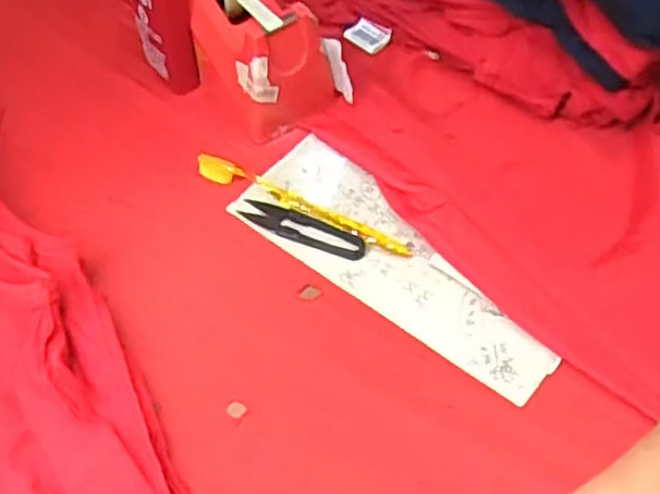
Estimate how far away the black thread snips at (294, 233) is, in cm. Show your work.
Opposite edges: (238, 210), (364, 256)
Actual span ≈ 9.9 cm
Span in pixels = √((364 - 238)² + (256 - 210)²) = 134 px
Focal length ≈ 740 px
Depth = focal length · actual span / span in pixels = 740 · 9.9 / 134 = 54.7 cm
